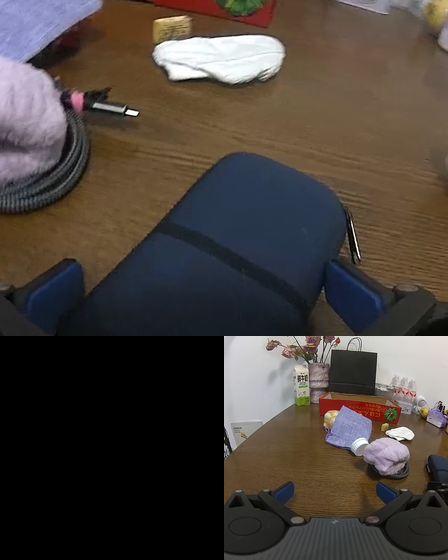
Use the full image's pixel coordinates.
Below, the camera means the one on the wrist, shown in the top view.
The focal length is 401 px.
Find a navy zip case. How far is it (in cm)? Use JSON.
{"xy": [225, 251], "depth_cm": 13.1}
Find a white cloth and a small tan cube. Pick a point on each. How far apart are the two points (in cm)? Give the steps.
White cloth: at (220, 58), depth ≈ 30.1 cm
Small tan cube: at (171, 28), depth ≈ 33.1 cm
Offset in the image plane ≈ 5.5 cm
Depth offset = 33.1 − 30.1 = 3.0 cm
Straight-line distance = √(offset in the image plane² + depth offset²) = √(5.5² + 3.0²) = 6.3 cm
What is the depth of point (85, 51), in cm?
31.5
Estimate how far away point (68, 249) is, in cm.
16.8
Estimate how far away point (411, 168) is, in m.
0.247
